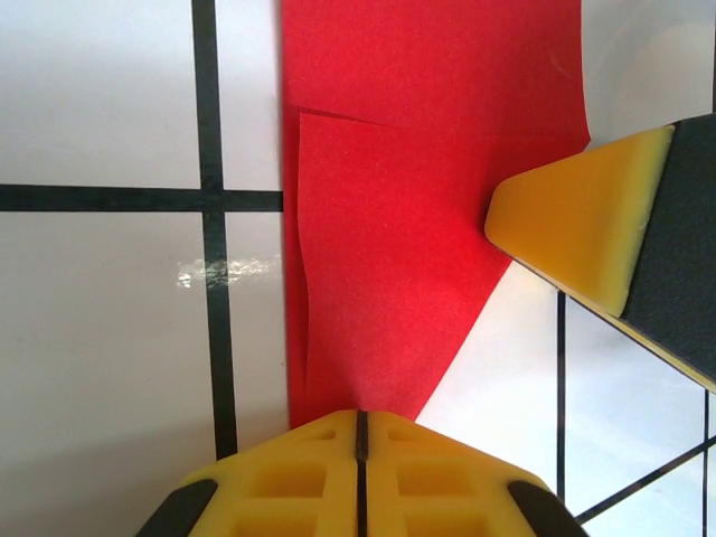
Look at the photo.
tcp to the red sheet located at (404, 271) along the approach axis, how far
Measure in centimeters. Number only.
2.1

What lateral offset do the fingertips have to make up to be aligned with the red sheet located at (404, 271), in centimeters? Number only. Positive means right.
+0.9

